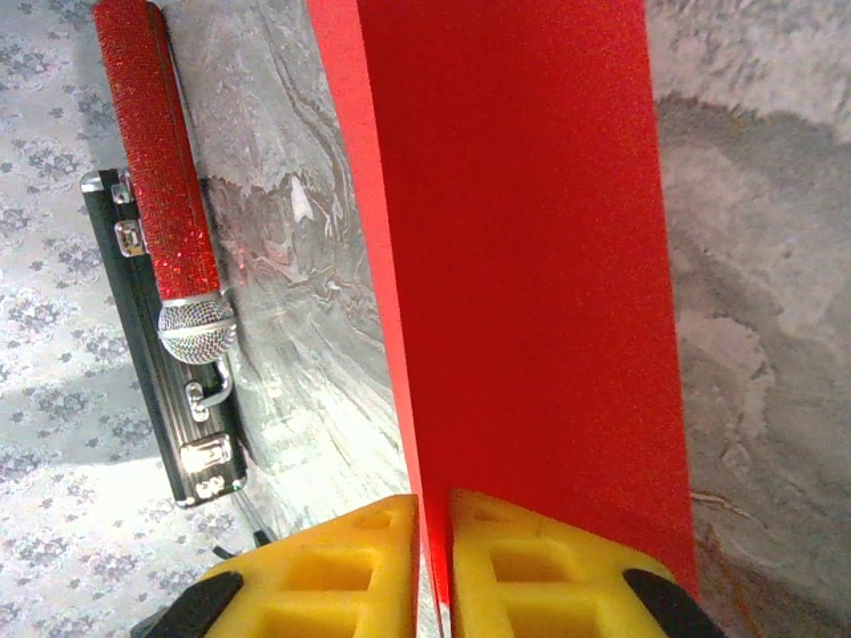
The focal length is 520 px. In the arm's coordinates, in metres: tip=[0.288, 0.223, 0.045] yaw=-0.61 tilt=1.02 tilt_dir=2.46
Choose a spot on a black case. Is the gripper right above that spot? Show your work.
Black case: pixel (164, 378)
Going straight down, the gripper lands at: (482, 493)
Gap right in the picture ≈ -0.379 m
Gap up in the picture ≈ -0.132 m (measured parallel to the ground, though from here the point appears above the landing spot)
Picture right, in the arm's axes = (cos(yaw), sin(yaw)) = (cos(-0.61), sin(-0.61)) = (0.820, -0.573)
Picture up, in the arm's axes = (-sin(yaw), cos(yaw)) = (0.573, 0.820)
Move = gap right × picture right + gap up × picture up = -0.379 × (0.820, -0.573) + (-0.132) × (0.573, 0.820) = (-0.386, 0.109) m
New position = tip + move = (0.288, 0.223) + (-0.386, 0.109) = (-0.098, 0.332) m
Length of the move = √((-0.386)² + 0.109²) = 0.401 m
Lined up (within 0.02 m)? 0.401 ≥ 0.02, so no
